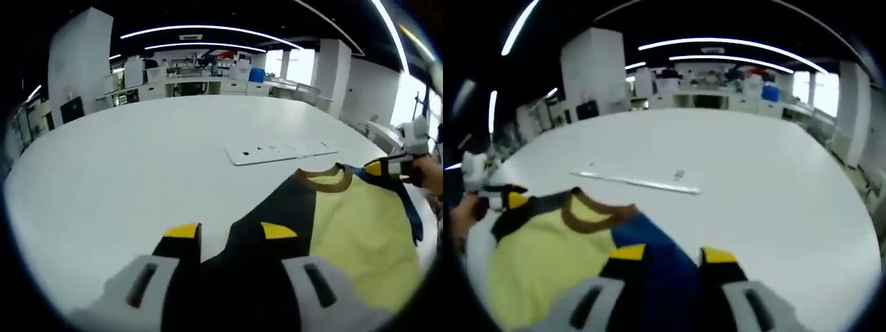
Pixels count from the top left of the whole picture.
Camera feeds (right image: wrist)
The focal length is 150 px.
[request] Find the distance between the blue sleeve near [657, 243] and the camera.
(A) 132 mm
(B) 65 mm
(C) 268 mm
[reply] A
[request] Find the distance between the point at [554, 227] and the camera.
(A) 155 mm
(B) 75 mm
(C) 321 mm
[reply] A
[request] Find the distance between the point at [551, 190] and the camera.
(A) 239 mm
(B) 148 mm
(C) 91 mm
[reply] A
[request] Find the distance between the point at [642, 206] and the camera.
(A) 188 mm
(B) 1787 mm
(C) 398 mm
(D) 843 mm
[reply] A
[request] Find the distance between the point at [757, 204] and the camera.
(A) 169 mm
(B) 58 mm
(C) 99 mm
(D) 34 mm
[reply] A
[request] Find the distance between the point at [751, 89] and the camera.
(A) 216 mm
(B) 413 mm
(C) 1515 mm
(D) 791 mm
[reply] C
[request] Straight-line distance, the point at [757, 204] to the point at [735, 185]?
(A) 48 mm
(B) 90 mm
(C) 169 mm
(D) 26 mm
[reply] A
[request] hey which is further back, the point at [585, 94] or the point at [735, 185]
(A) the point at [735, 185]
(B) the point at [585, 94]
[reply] B
